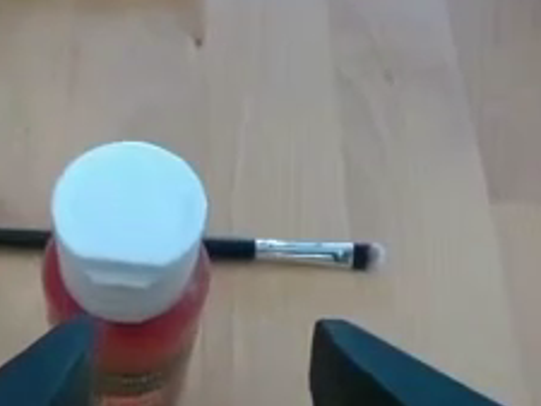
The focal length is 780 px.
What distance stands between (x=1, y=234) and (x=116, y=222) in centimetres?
11.4

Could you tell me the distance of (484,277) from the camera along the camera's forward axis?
0.26 meters

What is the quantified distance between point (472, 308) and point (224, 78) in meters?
0.11

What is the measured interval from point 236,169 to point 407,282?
6.4 cm

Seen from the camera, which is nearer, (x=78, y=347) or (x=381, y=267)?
(x=78, y=347)

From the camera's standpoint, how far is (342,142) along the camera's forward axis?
10.78 inches

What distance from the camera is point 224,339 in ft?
0.75

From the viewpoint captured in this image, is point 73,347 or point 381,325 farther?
point 381,325

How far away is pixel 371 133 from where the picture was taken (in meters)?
0.28

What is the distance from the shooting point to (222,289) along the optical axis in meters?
0.24

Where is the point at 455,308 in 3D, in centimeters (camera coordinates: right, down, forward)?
(5.4, 3.2, 24.7)

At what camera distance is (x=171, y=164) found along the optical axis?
13.8cm

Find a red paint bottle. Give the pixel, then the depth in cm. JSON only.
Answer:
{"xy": [123, 296], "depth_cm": 13.3}

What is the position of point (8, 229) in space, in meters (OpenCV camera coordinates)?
(-0.081, 0.008, 0.231)

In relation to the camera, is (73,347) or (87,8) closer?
(73,347)

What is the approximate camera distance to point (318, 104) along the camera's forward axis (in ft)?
0.92

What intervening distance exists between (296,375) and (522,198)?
0.10 metres

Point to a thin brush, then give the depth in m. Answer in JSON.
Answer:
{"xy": [299, 253], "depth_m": 0.246}

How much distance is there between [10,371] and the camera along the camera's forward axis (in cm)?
8.1
